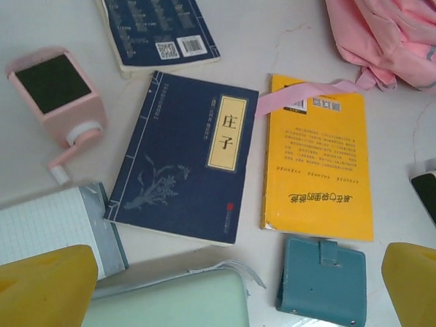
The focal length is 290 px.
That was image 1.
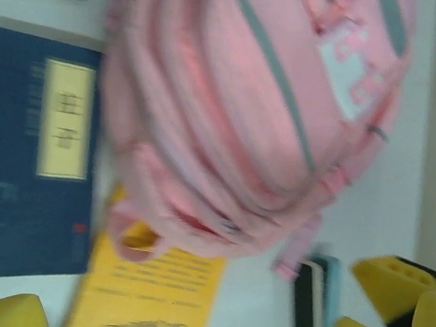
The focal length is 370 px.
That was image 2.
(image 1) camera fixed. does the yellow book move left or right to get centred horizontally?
left
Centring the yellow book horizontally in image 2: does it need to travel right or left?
right
